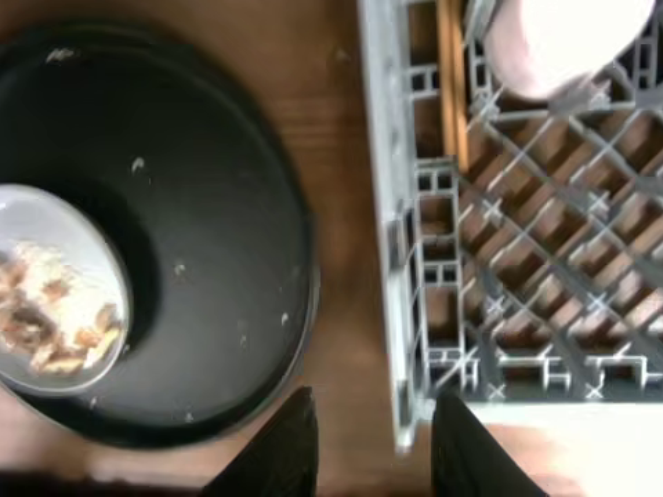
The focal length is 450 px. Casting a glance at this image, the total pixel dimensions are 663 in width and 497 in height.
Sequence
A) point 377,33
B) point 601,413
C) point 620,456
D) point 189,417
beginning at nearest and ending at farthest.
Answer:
point 377,33 < point 601,413 < point 620,456 < point 189,417

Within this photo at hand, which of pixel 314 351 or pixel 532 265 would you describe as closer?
pixel 532 265

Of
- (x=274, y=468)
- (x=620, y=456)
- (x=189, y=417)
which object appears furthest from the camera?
(x=189, y=417)

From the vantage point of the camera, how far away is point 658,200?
0.275m

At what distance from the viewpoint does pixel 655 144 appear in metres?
0.268

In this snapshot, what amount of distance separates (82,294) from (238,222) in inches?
6.57

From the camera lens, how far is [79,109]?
0.373m

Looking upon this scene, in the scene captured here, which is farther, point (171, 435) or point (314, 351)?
point (171, 435)

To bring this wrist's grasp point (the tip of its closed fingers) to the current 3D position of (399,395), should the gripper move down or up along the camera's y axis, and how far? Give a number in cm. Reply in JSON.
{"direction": "down", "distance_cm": 5.1}

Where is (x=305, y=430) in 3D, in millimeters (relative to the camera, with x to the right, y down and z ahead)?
(-5, 36, 90)

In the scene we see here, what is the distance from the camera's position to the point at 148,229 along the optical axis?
1.262ft

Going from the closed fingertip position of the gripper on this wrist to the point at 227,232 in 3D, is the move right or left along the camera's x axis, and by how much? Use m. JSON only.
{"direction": "left", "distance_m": 0.090}

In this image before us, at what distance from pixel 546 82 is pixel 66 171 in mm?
372

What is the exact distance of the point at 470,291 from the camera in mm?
321

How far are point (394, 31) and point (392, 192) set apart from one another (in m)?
0.093

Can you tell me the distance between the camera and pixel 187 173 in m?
0.364

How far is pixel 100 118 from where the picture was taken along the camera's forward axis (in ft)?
1.215

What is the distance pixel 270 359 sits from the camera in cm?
38.7

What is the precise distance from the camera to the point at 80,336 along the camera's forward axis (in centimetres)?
42.0

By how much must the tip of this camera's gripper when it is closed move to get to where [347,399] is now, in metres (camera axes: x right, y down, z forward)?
(0.007, 0.094, 0.288)

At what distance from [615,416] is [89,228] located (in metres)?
0.431

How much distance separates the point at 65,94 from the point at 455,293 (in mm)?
344

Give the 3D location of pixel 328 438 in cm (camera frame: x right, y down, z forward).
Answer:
(-0.2, 16.8, 39.6)

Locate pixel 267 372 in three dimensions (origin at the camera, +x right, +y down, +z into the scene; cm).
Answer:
(-5.4, 10.6, 39.1)

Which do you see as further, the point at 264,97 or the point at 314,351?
the point at 314,351

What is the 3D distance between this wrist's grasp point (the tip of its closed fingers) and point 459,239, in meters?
0.234

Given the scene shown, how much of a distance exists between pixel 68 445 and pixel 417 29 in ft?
1.648
